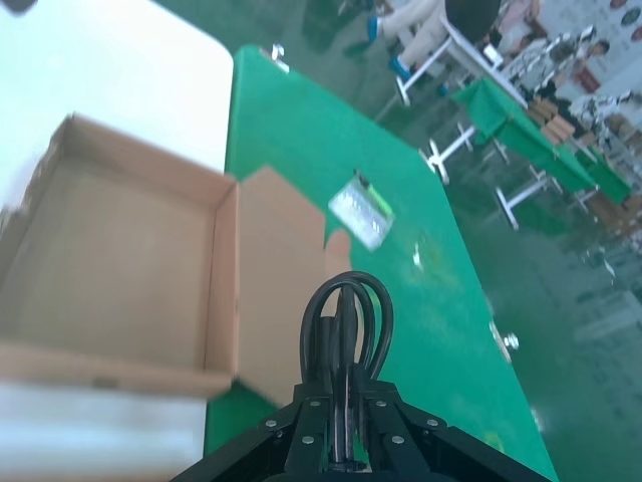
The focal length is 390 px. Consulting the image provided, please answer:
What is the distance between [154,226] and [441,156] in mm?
2808

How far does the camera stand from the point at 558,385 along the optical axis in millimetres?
2087

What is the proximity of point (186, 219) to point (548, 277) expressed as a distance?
3104mm

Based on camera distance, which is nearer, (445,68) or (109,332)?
(109,332)

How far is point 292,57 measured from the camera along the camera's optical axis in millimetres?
2600

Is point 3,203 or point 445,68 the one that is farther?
point 445,68

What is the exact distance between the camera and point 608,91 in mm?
4765

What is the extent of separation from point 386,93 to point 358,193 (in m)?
2.882

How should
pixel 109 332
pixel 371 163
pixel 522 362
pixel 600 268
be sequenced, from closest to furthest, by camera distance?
1. pixel 109 332
2. pixel 371 163
3. pixel 522 362
4. pixel 600 268

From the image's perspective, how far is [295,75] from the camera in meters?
0.834

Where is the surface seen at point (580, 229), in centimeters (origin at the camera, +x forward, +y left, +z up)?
(427.3, -282.4, 14.6)

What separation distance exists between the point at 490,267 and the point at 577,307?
1.006 m

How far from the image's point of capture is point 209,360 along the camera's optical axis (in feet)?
1.162

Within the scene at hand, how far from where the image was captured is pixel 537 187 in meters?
3.324

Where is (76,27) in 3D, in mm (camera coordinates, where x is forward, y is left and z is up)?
(518, 328, 287)

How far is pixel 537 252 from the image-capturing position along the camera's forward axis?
3108 millimetres

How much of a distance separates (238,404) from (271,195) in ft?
0.801

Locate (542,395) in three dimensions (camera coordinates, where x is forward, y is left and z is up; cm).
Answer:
(194.4, -109.5, -76.1)

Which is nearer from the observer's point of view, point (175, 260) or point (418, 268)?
point (175, 260)

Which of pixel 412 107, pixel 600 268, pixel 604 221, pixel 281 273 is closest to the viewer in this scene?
pixel 281 273

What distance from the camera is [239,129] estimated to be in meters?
0.604

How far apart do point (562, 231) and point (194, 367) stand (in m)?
4.277

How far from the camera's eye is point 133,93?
20.14 inches
